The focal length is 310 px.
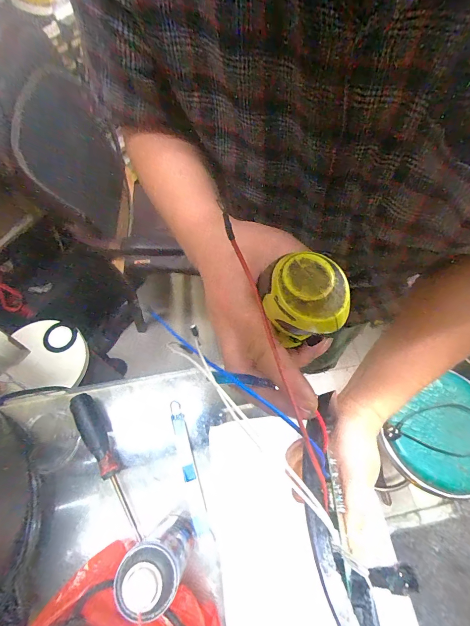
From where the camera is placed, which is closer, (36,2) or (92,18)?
(92,18)

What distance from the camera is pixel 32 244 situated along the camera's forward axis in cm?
112.8

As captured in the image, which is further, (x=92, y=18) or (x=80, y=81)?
(x=80, y=81)

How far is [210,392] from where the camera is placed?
44.7cm

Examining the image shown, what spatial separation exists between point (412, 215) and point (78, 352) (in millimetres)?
1181

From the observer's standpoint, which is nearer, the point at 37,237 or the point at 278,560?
the point at 278,560

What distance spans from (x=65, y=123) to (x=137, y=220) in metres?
0.372

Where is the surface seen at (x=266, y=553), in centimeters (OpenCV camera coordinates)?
(3.9, 29.7, 38.3)

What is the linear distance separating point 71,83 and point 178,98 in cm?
92.2

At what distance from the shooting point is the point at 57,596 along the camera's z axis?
347 mm

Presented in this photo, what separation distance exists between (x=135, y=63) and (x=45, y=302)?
3.902ft

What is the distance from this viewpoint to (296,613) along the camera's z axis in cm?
36.2

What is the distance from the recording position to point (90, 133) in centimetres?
100.8

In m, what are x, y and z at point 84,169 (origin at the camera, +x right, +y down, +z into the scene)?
(-0.470, -0.450, 0.970)

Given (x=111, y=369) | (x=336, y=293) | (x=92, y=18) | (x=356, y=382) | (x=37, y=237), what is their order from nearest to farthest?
(x=336, y=293)
(x=92, y=18)
(x=356, y=382)
(x=37, y=237)
(x=111, y=369)

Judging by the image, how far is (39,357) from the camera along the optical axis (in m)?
0.986

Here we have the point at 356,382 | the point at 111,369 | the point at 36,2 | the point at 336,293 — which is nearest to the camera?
the point at 336,293

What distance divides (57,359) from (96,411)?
76.8 centimetres

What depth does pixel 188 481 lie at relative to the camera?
0.395m

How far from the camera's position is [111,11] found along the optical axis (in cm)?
24.8

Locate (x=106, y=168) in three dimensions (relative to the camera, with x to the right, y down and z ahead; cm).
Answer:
(-45.5, -51.1, 109.9)

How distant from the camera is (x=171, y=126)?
311 millimetres

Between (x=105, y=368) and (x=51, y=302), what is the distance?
15.99 inches
